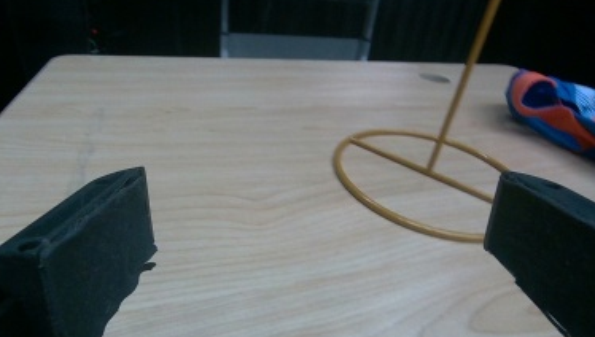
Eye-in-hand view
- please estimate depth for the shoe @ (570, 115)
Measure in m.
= 0.365
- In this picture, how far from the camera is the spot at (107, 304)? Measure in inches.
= 2.7
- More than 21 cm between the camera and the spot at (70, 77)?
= yes
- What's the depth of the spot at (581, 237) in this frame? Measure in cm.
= 6.7
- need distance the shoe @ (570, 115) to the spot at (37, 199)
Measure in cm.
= 47.9
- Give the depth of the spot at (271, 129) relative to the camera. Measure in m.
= 0.336
